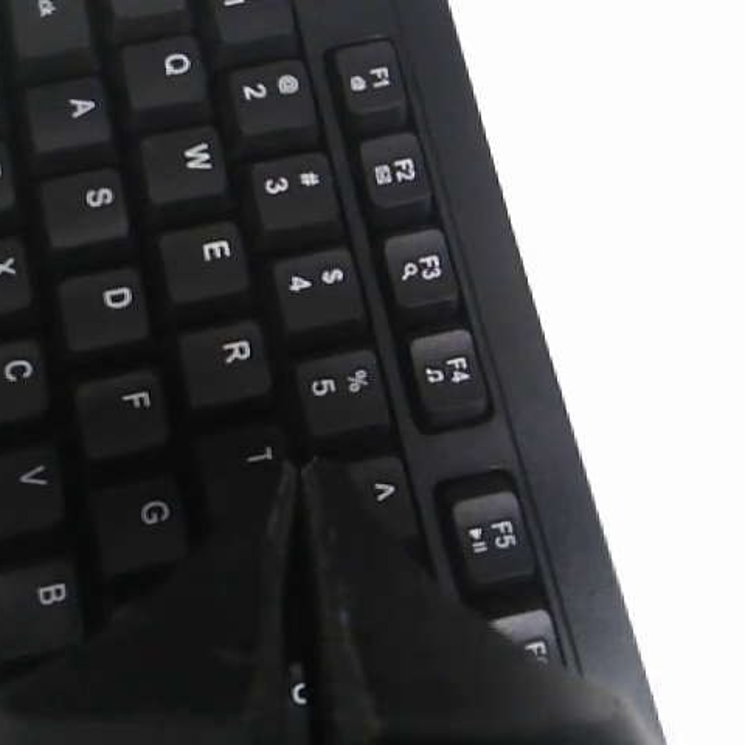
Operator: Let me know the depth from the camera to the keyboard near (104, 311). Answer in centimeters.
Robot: Approx. 13.4 cm.
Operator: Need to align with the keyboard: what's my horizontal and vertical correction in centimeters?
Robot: 3.3 cm to the left, 3.2 cm up.
